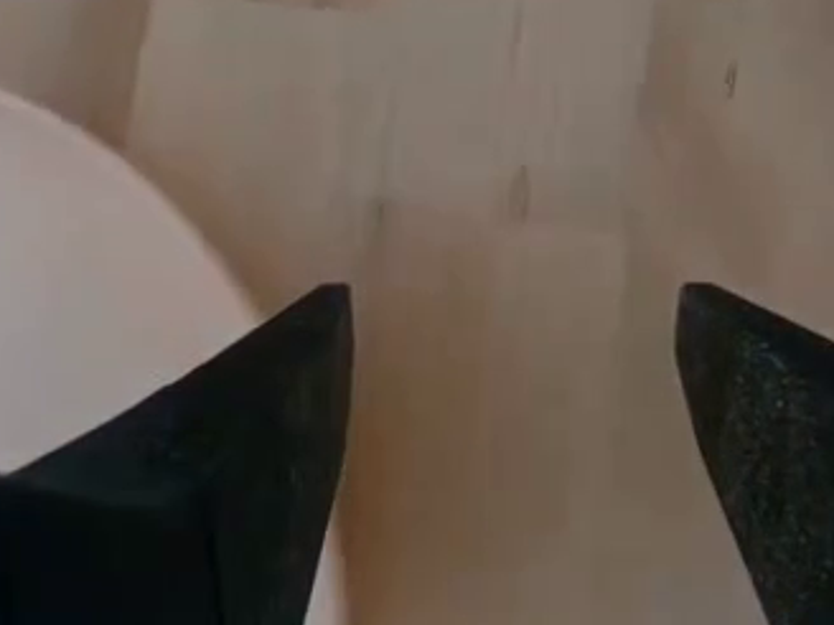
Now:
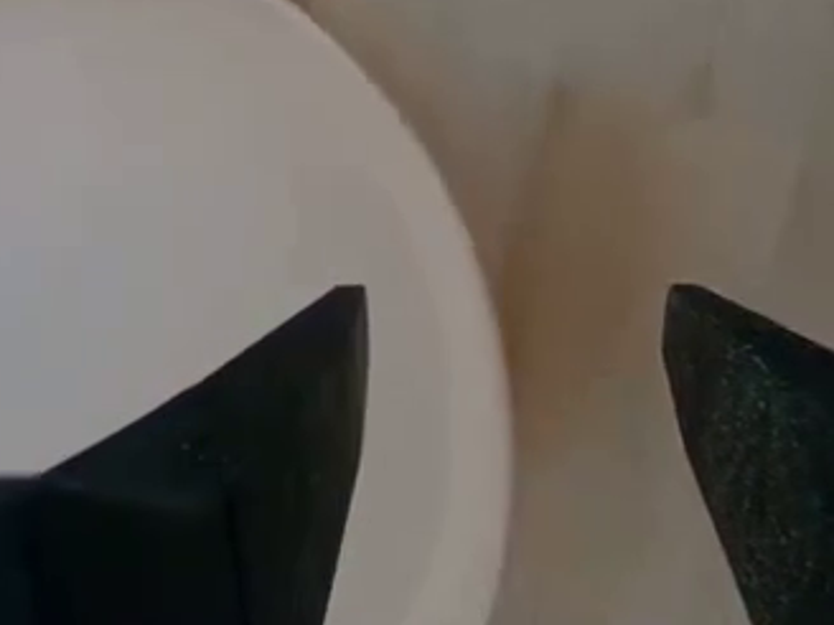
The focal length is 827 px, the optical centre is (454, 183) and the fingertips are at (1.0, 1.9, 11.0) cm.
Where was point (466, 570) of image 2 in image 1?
out of view
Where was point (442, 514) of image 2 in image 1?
out of view
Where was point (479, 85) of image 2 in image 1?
[301, 213]
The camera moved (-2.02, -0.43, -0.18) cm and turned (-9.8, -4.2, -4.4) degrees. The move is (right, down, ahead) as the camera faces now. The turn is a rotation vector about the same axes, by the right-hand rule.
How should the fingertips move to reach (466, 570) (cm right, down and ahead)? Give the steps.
Match in image 1: out of view, so can't triangulate
Estimated depth ≈ 14.7 cm
Right of the camera = (x - centre x) · depth / focal length = (466 - 454) · 14.7 / 827 = 0.2 cm
Down from the camera = (y - centre y) · depth / focal length = (570 - 183) · 14.7 / 827 = 6.9 cm
Offset = (right, down, depth) - fingertips = (0.2, 6.9, 14.7) - (1.0, 1.9, 11.0) = (-0.8, 5.0, 3.7) cm
Would the fingertips close on that exact spot? no
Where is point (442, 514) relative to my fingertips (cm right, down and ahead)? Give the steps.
Match in image 1: out of view, so can't triangulate
Estimated depth ≈ 14.9 cm
Right of the camera = (x - centre x) · depth / focal length = (442 - 454) · 14.9 / 827 = -0.2 cm
Down from the camera = (y - centre y) · depth / focal length = (514 - 183) · 14.9 / 827 = 6.0 cm
Offset = (right, down, depth) - fingertips = (-0.2, 6.0, 14.9) - (1.0, 1.9, 11.0) = (-1.2, 4.1, 3.9) cm
Would the fingertips close on that exact spot? no
